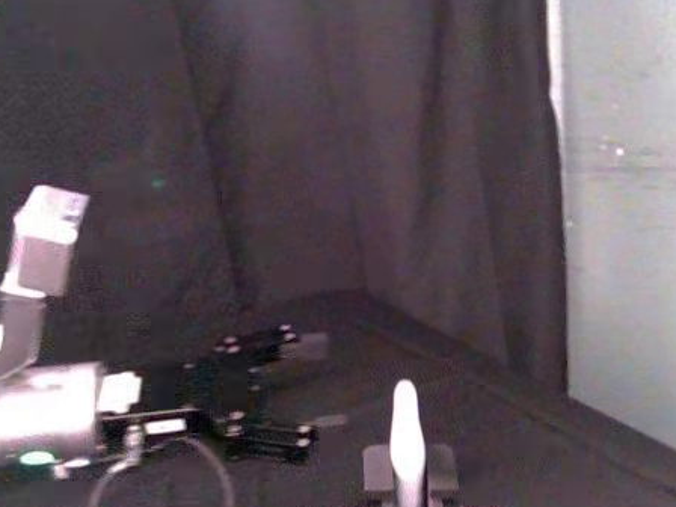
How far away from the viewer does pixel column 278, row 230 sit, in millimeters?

865 millimetres.

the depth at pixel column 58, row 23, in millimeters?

699 millimetres.

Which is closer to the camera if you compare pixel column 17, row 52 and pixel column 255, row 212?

Pixel column 17, row 52.

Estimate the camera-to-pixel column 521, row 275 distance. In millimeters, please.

889 millimetres.

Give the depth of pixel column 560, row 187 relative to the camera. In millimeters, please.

841 millimetres.

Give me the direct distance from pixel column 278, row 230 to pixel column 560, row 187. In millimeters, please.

412 millimetres.

